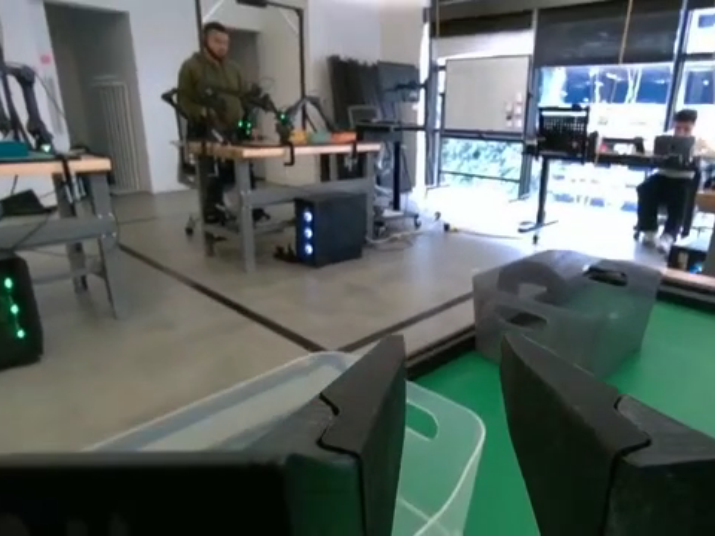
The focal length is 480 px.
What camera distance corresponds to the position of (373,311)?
8.955ft

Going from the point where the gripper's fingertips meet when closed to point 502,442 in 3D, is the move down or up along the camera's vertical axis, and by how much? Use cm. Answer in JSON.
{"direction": "down", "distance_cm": 11.6}

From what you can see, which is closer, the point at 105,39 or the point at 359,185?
the point at 359,185

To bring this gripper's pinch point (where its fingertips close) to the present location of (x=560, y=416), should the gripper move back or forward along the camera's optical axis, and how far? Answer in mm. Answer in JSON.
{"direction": "back", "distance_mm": 37}

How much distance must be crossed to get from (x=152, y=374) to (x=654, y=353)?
205.7 cm

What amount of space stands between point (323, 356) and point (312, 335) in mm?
2152

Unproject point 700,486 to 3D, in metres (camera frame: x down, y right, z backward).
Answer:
(0.020, 0.032, -0.041)

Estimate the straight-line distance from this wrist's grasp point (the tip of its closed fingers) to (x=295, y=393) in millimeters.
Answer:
242

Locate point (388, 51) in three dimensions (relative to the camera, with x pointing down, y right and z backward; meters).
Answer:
(-2.179, 0.315, -4.852)

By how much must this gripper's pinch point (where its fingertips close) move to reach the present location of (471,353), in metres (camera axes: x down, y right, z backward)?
(0.071, 0.100, -0.395)

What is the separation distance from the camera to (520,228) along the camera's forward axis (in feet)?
13.959

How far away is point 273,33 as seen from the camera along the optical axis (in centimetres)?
455.2

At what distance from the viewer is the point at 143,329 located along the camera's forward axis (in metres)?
2.565

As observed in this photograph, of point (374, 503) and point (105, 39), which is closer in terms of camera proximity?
point (374, 503)

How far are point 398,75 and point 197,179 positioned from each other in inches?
75.26

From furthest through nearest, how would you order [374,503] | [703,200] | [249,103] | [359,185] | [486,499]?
[359,185], [249,103], [703,200], [486,499], [374,503]

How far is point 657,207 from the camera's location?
10.777 ft

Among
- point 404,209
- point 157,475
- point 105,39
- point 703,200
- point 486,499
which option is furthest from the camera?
point 105,39

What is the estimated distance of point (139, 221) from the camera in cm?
484.3

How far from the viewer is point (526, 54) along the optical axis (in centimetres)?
450.9

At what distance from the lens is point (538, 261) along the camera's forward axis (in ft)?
2.051

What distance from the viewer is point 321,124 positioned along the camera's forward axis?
12.358 feet

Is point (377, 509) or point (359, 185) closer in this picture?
point (377, 509)

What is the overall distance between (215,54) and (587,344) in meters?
3.345

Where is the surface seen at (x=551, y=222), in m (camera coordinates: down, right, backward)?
(-0.410, 1.750, -4.186)

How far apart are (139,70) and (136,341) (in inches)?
149.18

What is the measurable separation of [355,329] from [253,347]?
0.511m
